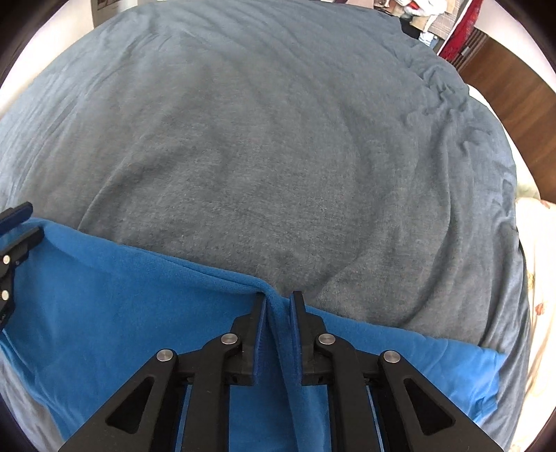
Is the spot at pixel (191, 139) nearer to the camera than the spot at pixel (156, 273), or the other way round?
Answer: The spot at pixel (156, 273), I think.
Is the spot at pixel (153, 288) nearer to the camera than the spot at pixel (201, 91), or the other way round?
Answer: The spot at pixel (153, 288), I think.
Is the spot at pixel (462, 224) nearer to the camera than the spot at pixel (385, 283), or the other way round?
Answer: The spot at pixel (385, 283), I think.
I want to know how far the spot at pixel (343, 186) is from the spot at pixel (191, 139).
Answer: Best guess: 141 millimetres.
